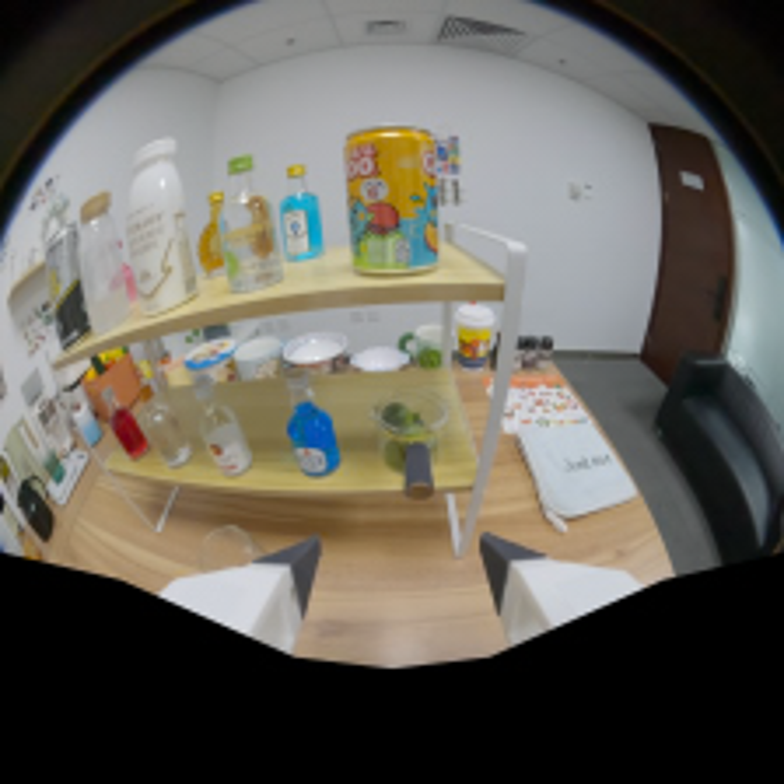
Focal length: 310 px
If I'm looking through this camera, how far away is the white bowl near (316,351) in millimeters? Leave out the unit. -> 696
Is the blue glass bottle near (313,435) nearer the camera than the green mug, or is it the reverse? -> blue glass bottle
